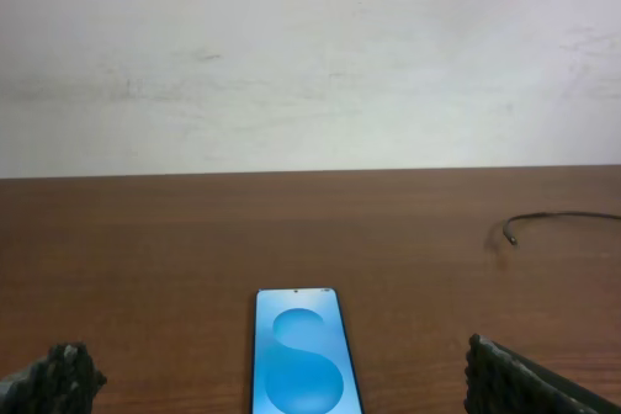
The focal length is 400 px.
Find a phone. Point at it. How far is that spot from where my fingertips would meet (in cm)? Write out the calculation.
Where the fingertips would meet: at (280, 363), depth ≈ 9.5 cm
Phone: at (306, 405), depth ≈ 27.0 cm
Forward = object depth - fingertip depth = 27.0 - 9.5 = 17.5 cm
Right of the fingertips ≈ 1.6 cm
Down from the fingertips ≈ 9.1 cm
Straight-line distance = √(forward² + right² + down²) = √(17.5² + 1.6² + 9.1²) = 19.8 cm
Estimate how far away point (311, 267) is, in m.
0.416
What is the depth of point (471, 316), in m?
0.355
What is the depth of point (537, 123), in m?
0.622
